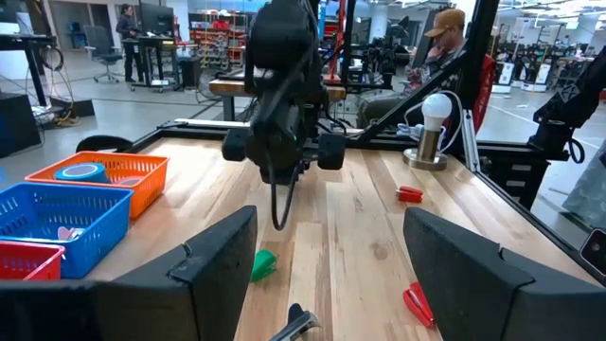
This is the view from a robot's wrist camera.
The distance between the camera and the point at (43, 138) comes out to 3.09 m.
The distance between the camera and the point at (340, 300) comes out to 0.32 m.
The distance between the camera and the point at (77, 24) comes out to 4.09 m.
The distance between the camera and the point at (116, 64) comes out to 4.53 m.
